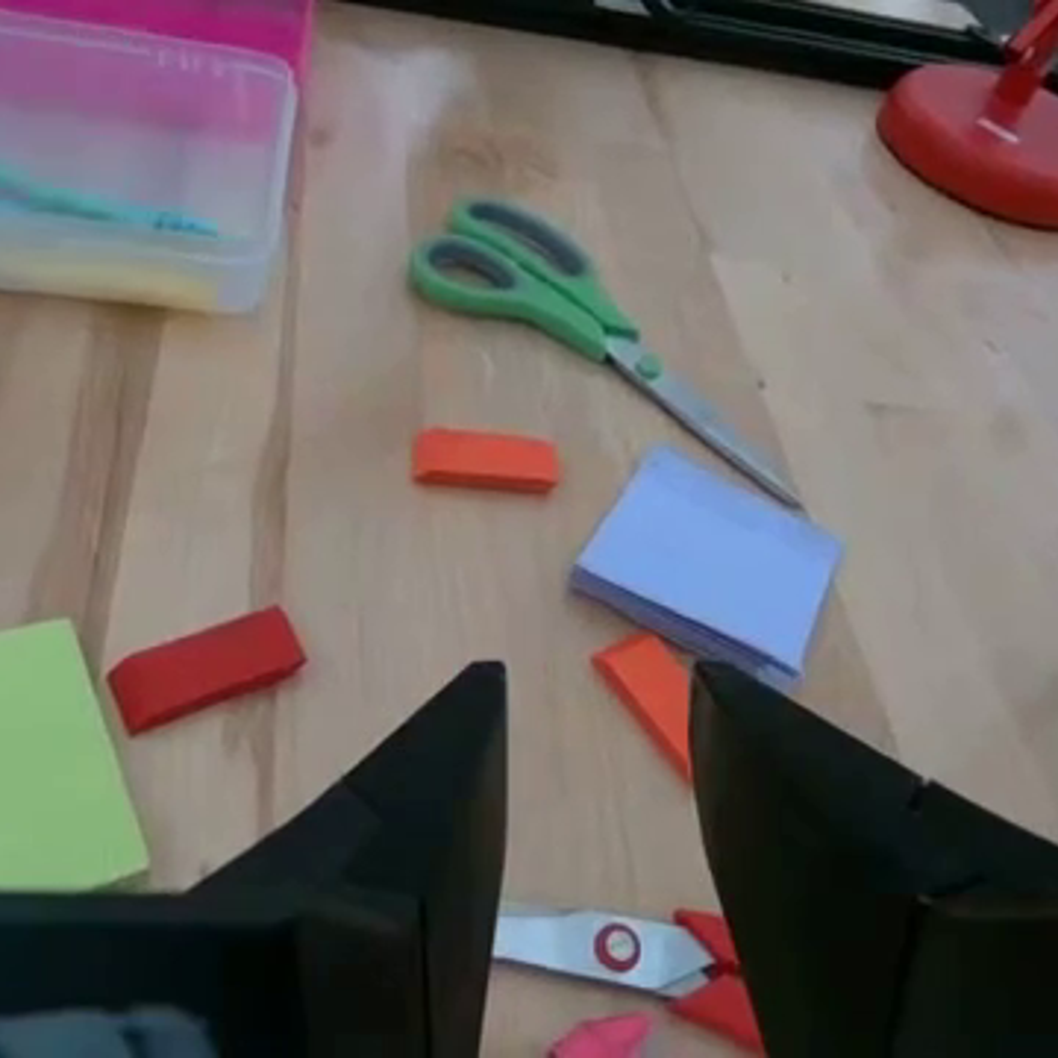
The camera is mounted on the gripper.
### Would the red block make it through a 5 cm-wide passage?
Yes.

